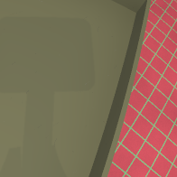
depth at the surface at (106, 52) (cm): 20.5
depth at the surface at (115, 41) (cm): 21.3
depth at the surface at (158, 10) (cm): 25.5
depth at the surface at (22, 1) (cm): 19.8
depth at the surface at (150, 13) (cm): 24.8
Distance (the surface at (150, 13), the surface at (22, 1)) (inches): 4.9
